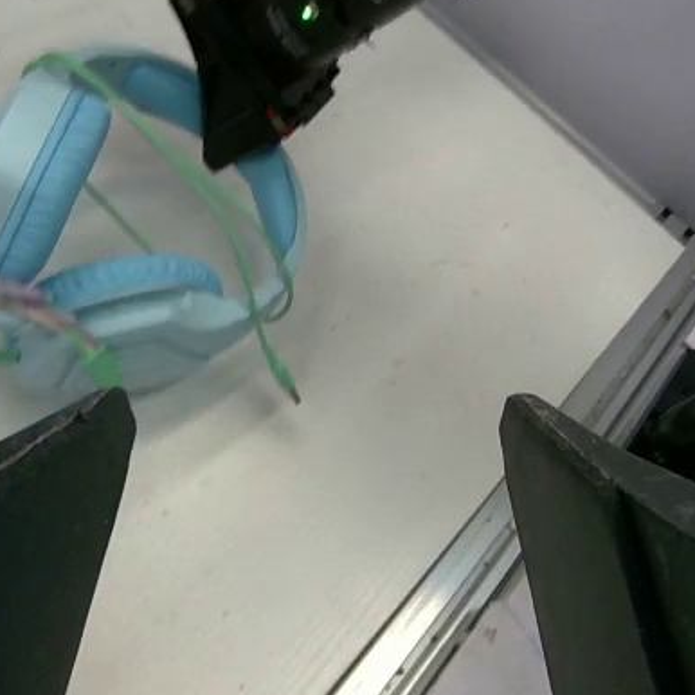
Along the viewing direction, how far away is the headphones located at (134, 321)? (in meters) 0.348 meters
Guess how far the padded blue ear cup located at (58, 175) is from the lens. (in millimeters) 312 millimeters
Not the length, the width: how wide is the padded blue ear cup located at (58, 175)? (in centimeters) 2.4 centimeters
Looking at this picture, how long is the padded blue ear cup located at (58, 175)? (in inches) 3.8 inches
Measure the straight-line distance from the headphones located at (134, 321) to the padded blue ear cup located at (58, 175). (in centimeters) 7.7 centimeters
